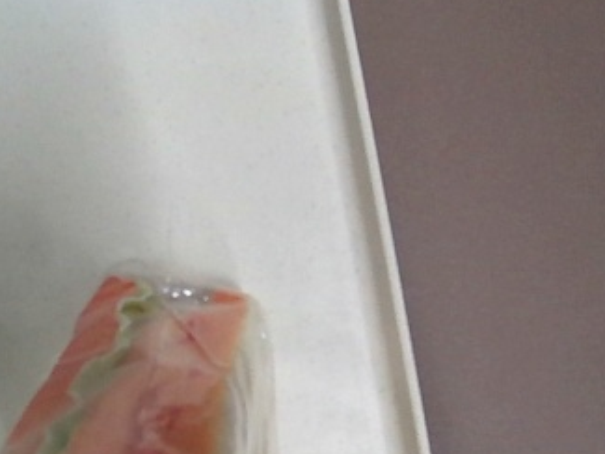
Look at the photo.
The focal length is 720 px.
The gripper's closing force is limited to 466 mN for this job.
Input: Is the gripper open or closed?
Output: Can't tell, no gripper in view
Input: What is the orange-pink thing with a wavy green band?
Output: An item in clear plastic wrap
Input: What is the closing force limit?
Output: 466 mN
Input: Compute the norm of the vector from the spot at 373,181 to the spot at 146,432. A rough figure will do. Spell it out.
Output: one hundred thirty millimetres
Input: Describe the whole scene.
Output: A plastic-wrapped, orange-pink item with a wavy green band lies on an off-white surface with a raised rim, like a tray. The item is cut off by the bottom of the photo. A plain brownish surface fills the right side, and the picture is a little blurry.
